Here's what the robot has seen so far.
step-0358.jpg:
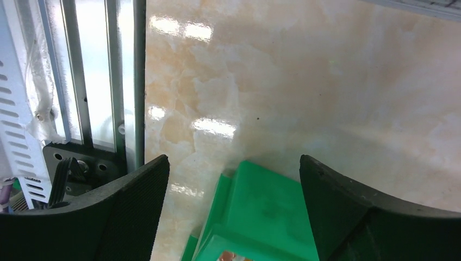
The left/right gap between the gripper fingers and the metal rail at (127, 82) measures 77 millimetres to the left.
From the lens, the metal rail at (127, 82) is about 169 millimetres away.
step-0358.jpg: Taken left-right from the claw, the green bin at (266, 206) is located 21 millimetres to the right.
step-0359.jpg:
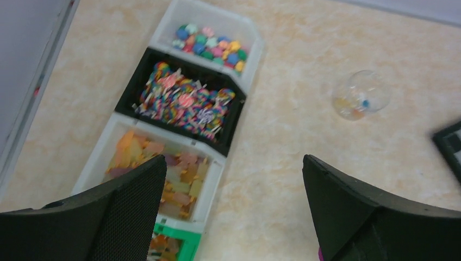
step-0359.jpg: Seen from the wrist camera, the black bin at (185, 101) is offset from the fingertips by 82 millimetres to the left.
